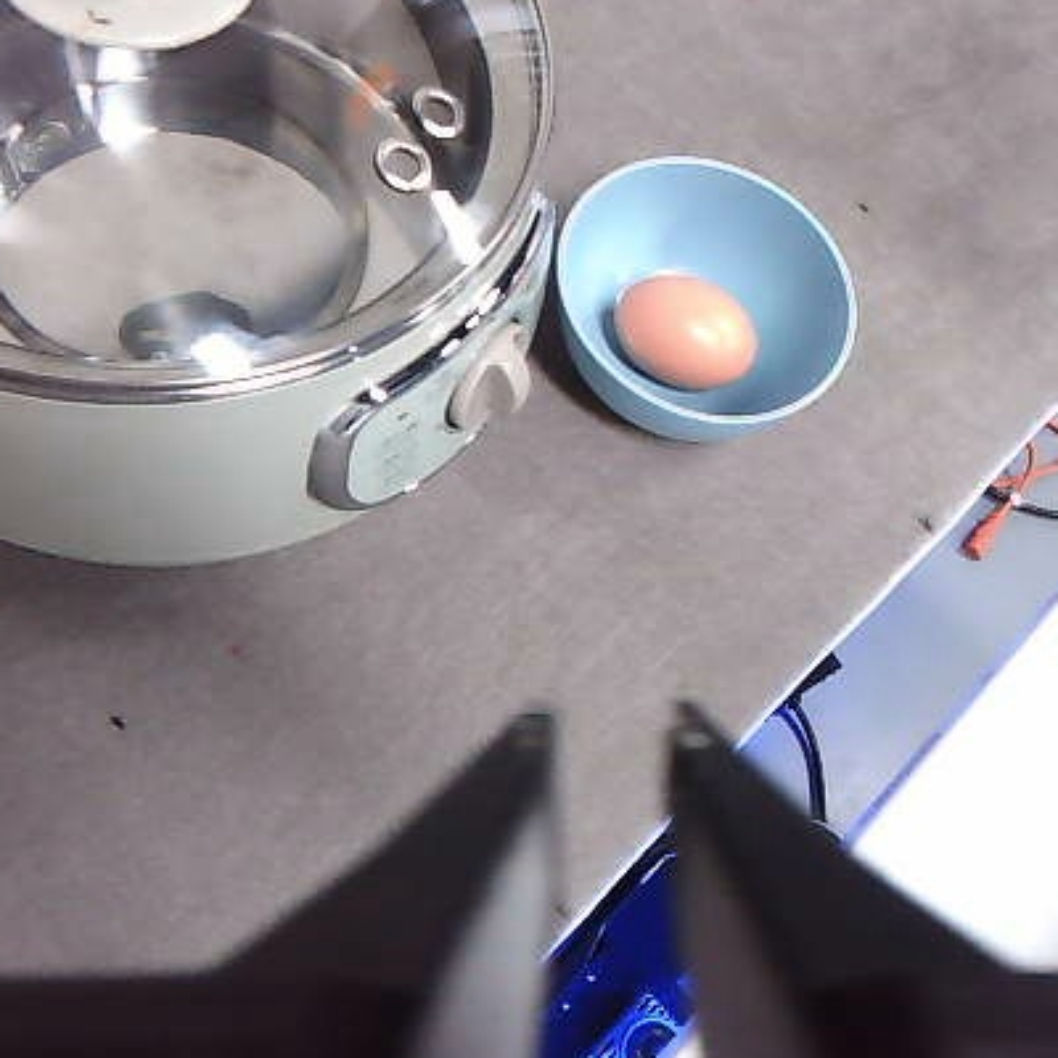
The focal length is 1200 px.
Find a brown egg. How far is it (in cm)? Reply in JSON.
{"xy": [683, 326], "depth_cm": 46.3}
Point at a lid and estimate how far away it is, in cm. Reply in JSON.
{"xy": [19, 204], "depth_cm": 41.4}
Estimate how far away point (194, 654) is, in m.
0.410
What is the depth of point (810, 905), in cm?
8.6
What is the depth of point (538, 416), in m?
0.476
